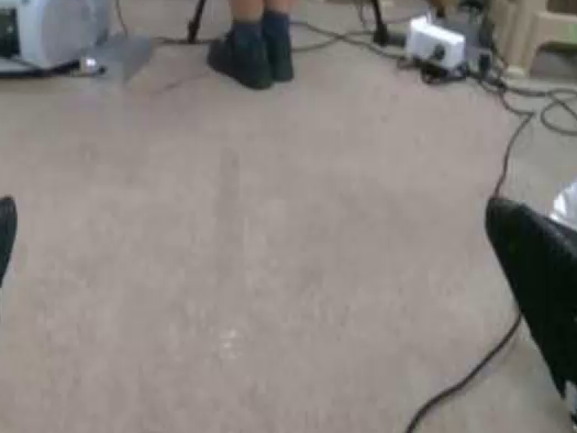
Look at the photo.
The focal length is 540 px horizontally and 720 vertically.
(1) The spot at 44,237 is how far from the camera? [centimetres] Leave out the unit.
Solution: 88.8
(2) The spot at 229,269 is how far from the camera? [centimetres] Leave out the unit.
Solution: 89.5
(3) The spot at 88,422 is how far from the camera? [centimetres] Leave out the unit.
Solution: 64.0
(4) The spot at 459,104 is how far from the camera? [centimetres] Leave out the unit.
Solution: 152.6
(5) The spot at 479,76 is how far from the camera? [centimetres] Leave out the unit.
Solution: 168.9
